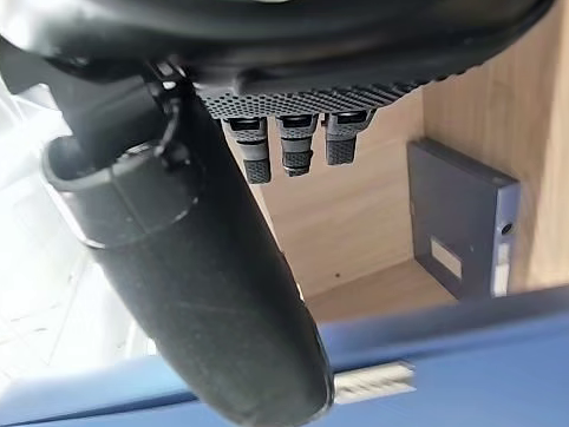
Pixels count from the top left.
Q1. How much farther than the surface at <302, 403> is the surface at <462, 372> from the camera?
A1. Compared with the surface at <302, 403>, the surface at <462, 372> is farther from the lens by 5.8 centimetres.

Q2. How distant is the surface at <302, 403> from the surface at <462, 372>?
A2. Taking depth into account, the surface at <462, 372> and the surface at <302, 403> are 8.9 centimetres apart.

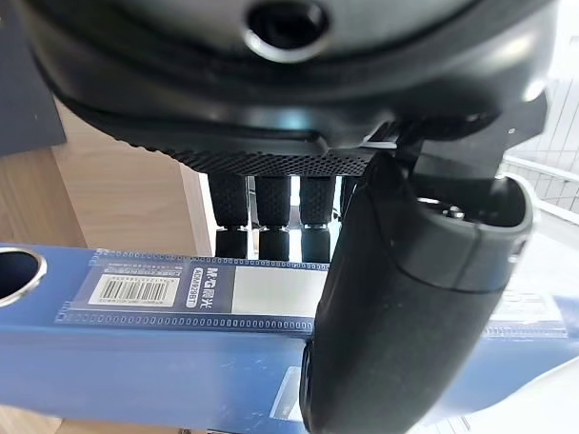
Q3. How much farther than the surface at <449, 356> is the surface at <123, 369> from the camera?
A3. Compared with the surface at <449, 356>, the surface at <123, 369> is farther from the lens by 5.8 centimetres.

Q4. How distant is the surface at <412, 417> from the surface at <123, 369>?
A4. Taking depth into account, the surface at <123, 369> and the surface at <412, 417> are 11.2 centimetres apart.

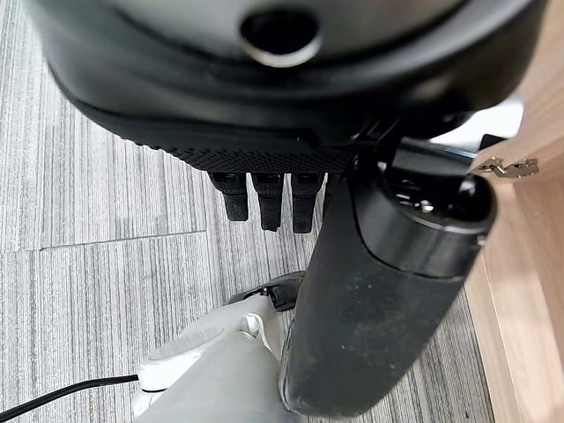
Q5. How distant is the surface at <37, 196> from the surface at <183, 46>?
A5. Taking depth into account, the surface at <183, 46> and the surface at <37, 196> are 69.2 centimetres apart.

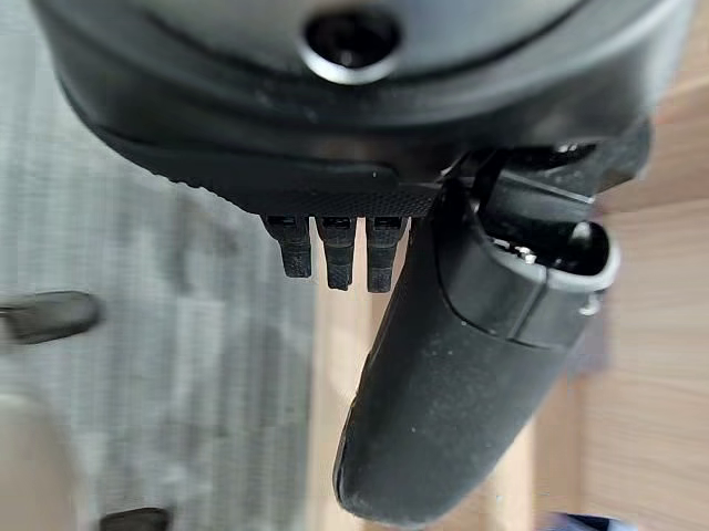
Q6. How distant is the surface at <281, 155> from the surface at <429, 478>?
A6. Taking depth into account, the surface at <429, 478> and the surface at <281, 155> are 7.4 centimetres apart.

